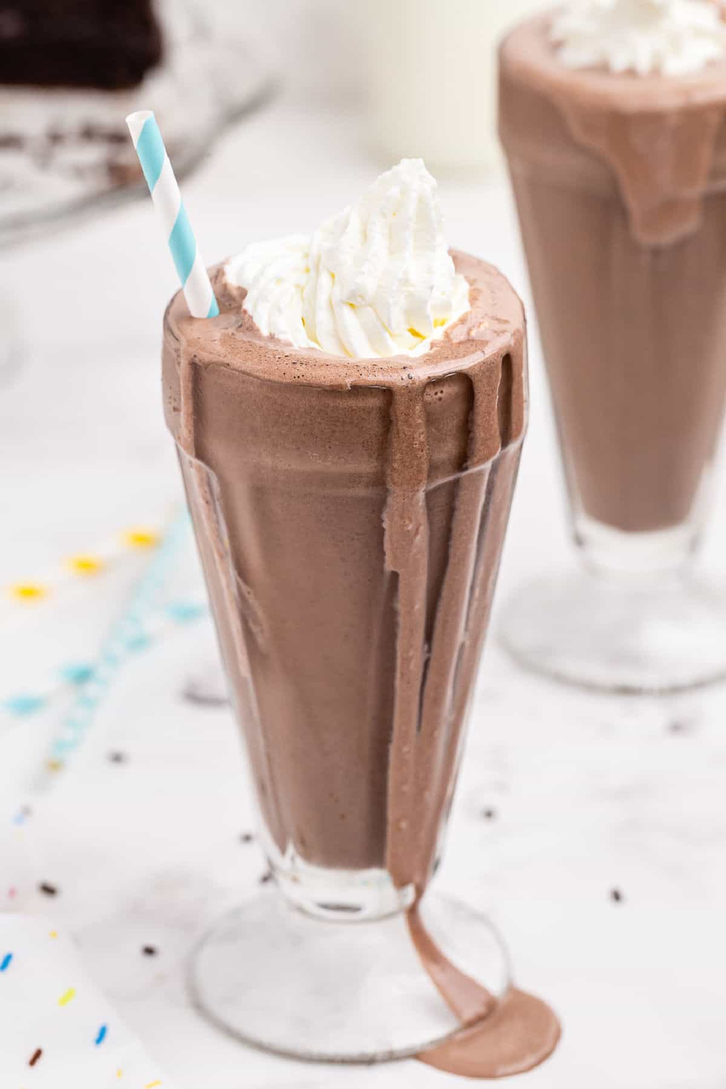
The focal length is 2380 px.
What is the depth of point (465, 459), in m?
0.557
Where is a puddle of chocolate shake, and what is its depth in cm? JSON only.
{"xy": [484, 1019], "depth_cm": 63.3}
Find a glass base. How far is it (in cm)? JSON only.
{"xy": [338, 979], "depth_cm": 63.9}
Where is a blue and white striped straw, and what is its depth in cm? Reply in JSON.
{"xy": [172, 214], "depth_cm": 56.1}
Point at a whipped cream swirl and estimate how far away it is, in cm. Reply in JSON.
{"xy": [361, 274], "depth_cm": 56.0}
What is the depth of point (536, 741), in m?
0.758
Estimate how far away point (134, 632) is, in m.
0.816
